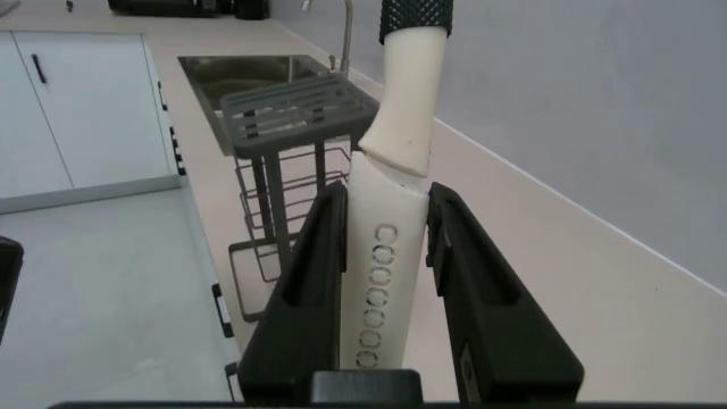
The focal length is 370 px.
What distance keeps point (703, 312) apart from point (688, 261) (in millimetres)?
104

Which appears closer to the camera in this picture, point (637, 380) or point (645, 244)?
point (637, 380)

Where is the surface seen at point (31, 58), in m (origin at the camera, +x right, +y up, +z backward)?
(-1.174, 0.535, -1.296)

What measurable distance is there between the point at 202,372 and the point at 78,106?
1137 mm

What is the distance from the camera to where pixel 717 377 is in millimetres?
362

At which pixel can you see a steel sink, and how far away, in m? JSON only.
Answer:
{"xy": [228, 63], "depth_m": 1.146}

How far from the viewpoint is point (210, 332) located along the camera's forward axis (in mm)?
1200

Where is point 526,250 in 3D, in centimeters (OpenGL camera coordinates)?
(22.4, -5.8, -49.6)

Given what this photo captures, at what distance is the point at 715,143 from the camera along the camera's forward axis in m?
0.47

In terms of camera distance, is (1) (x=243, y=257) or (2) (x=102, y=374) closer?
(1) (x=243, y=257)

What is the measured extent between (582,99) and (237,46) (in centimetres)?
112.2

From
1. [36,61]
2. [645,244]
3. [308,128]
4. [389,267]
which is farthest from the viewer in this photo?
[36,61]

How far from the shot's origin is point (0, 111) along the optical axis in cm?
134.6

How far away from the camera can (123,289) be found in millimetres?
1362

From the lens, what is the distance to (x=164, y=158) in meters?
1.70

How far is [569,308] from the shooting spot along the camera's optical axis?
419mm

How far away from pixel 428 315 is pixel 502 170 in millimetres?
388

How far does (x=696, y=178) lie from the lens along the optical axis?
49.8cm
